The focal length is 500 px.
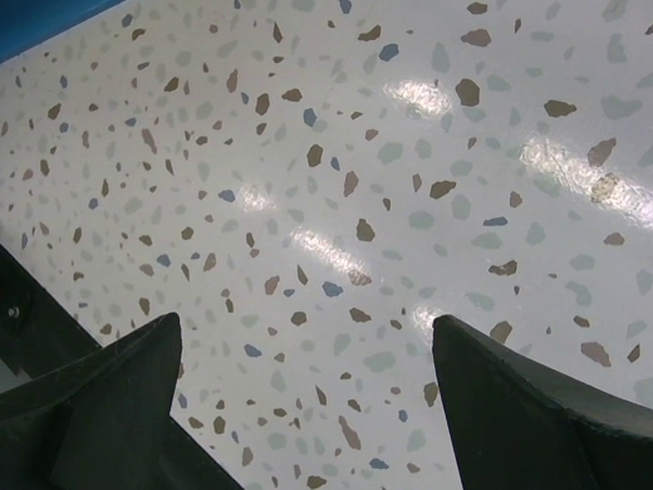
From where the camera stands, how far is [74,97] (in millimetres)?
552

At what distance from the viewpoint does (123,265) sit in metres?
0.526

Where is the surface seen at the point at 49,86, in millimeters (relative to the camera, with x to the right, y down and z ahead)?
(-324, -186, 570)

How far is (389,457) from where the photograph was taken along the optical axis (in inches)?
15.69

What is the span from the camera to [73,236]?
56.1 cm

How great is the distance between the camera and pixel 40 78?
577mm

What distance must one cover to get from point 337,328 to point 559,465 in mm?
346

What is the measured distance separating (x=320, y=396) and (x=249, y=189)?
7.69 inches

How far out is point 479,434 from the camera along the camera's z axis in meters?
0.107

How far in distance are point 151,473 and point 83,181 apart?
1.663 feet

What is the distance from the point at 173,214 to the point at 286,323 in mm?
164

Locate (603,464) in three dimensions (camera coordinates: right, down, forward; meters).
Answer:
(0.035, 0.028, 0.062)

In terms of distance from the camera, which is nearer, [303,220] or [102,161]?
[303,220]

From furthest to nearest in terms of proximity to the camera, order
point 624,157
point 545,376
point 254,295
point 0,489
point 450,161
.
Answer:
point 254,295 > point 450,161 > point 624,157 > point 545,376 > point 0,489

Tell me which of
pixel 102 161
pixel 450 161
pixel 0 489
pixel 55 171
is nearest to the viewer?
pixel 0 489

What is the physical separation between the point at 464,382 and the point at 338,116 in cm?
32.3

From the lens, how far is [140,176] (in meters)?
0.511

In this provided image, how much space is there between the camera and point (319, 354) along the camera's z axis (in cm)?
42.4

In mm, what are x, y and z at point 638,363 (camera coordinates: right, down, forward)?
(203, 77, 321)

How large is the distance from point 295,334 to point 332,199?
123 mm

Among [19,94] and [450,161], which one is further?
[19,94]

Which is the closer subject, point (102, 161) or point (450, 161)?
point (450, 161)

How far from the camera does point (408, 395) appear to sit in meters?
0.390
